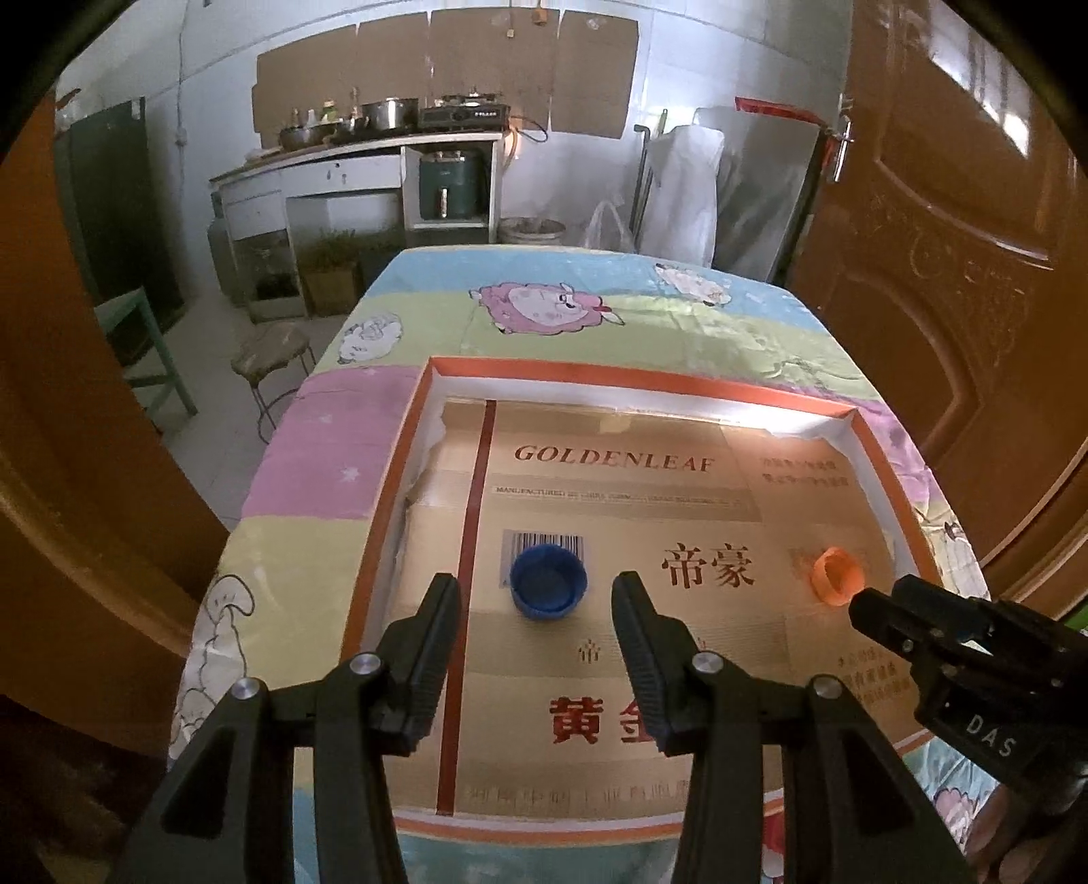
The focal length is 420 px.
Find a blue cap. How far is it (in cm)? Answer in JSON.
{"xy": [549, 578], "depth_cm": 16.4}
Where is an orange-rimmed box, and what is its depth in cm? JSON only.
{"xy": [651, 468], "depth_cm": 22.2}
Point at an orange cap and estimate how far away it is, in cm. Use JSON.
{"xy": [836, 578], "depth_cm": 17.3}
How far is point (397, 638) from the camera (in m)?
0.09
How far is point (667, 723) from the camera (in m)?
0.07
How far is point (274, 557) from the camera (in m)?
0.17
